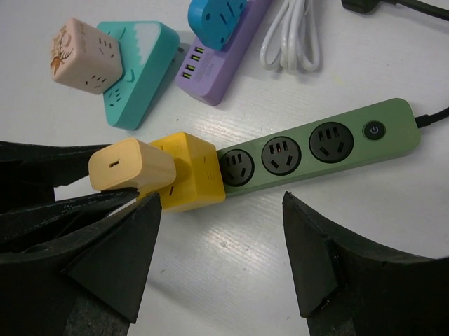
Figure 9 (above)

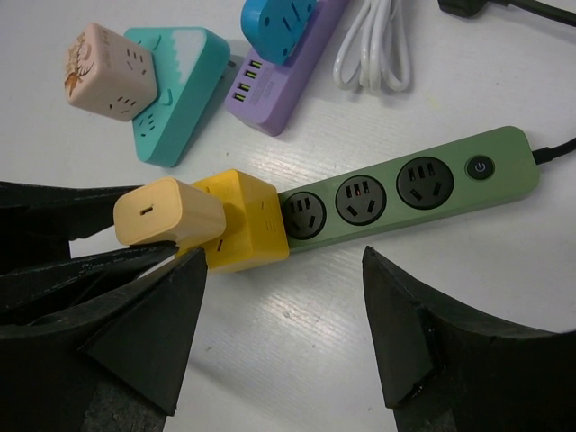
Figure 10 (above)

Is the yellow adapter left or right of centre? left
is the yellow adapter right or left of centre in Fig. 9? left
